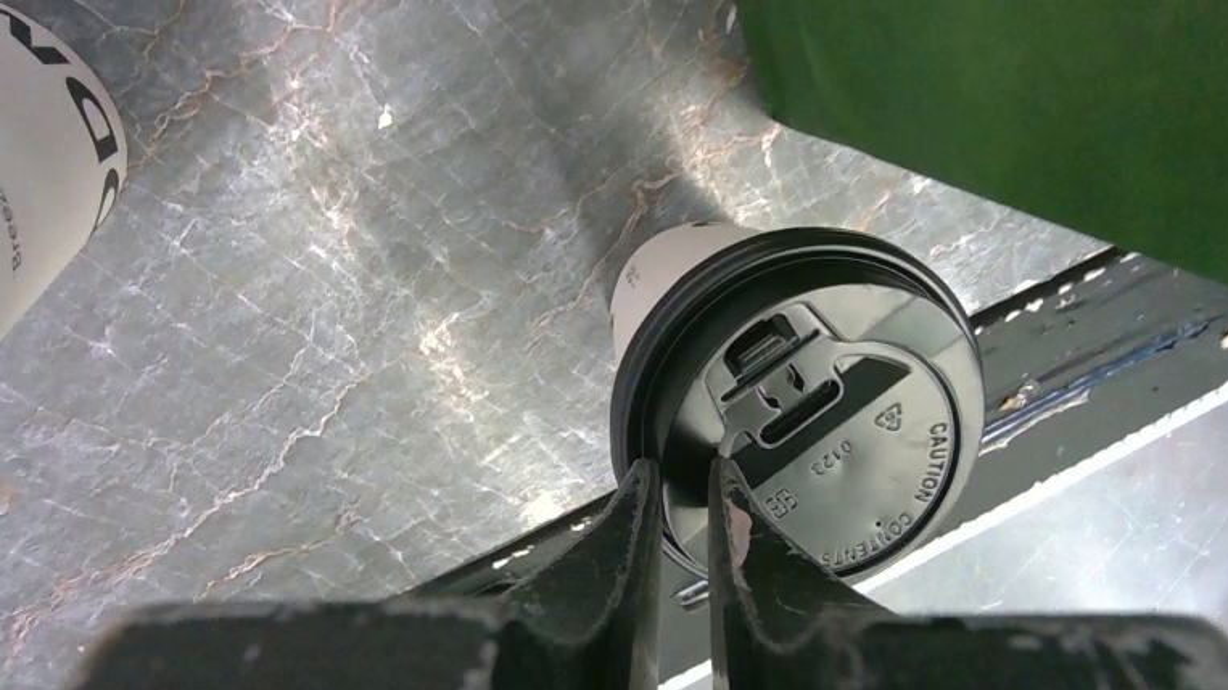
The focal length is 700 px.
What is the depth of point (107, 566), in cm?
23.5
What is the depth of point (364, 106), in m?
0.199
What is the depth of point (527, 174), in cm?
22.2
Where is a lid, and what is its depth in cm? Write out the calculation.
Location: (803, 362)
Edges: (614, 402), (982, 402)
Size in pixels = 982 − 614 = 368 px
Real size ≈ 8.2 cm
Distance = focal length × real size / size in pixels = 700 × 8.2 / 368 = 15.6 cm
